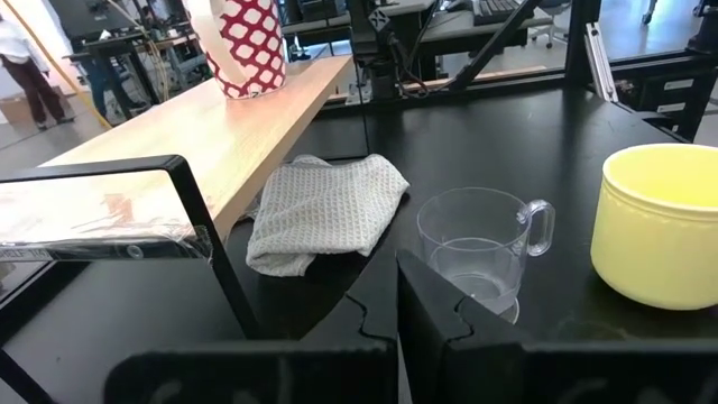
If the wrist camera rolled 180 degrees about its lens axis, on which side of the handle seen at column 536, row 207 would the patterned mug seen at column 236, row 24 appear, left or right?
right
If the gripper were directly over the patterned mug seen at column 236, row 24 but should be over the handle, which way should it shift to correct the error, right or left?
right
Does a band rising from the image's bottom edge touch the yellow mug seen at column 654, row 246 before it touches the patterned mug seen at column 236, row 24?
yes
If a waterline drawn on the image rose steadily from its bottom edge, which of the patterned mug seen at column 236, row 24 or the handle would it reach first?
the handle
